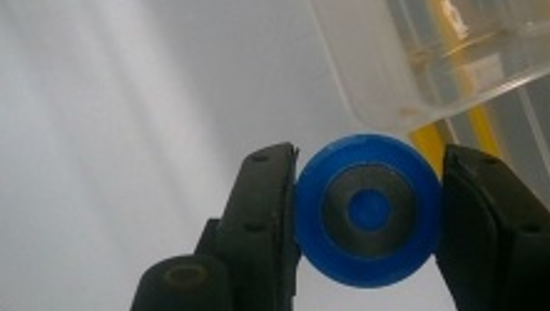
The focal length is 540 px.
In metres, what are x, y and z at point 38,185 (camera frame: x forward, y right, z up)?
(0.394, -0.165, -0.021)

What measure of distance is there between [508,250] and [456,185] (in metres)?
0.021

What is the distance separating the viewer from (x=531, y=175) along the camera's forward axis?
256mm

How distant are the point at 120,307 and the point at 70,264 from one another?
0.156ft

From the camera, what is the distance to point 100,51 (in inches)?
15.24

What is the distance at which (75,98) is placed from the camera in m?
0.389

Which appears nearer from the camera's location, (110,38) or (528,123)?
(528,123)

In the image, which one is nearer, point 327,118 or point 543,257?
point 543,257

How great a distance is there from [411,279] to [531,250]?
0.372 meters

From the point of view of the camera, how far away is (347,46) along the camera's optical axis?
400 mm

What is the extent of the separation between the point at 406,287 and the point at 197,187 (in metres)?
0.183

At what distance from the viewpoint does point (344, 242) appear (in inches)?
3.53

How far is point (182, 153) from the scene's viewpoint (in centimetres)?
39.9

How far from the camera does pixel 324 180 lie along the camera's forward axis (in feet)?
0.295

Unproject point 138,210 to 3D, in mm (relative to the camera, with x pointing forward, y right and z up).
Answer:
(401, -98, -40)

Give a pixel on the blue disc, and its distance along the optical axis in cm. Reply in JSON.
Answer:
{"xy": [369, 210], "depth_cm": 8.9}

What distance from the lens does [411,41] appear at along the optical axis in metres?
0.322

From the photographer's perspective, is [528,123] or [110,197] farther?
[110,197]
